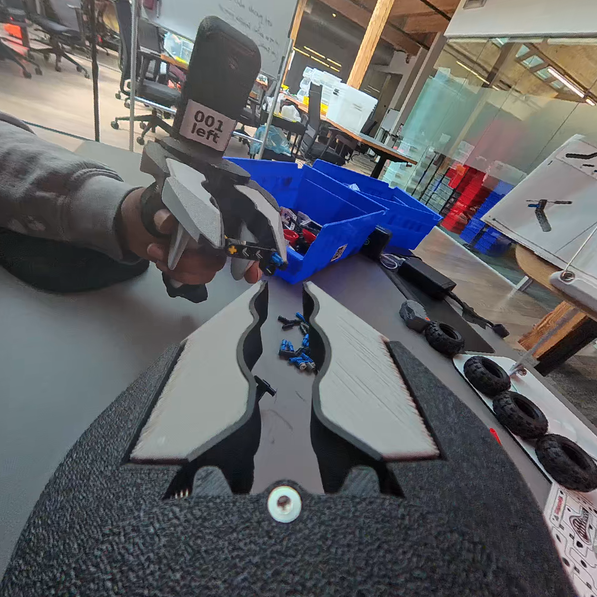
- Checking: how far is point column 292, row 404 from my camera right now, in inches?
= 10.5
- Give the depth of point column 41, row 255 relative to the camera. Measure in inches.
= 10.9
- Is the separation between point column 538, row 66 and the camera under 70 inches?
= no
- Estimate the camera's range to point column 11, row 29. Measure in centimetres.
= 366.3
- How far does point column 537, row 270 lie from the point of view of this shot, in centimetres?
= 36.0
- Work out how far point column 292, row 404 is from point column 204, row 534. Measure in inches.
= 9.0
